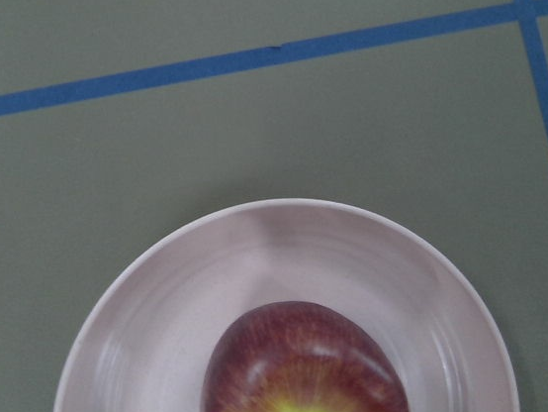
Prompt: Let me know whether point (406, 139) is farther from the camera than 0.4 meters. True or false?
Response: false

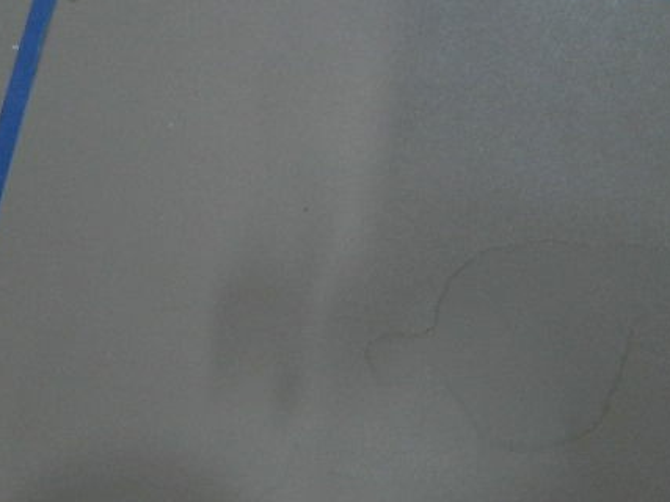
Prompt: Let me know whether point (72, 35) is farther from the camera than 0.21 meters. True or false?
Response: true

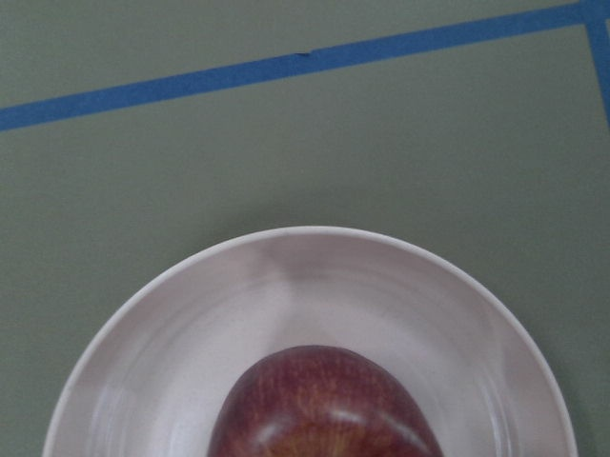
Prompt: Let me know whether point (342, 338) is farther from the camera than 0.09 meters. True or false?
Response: true

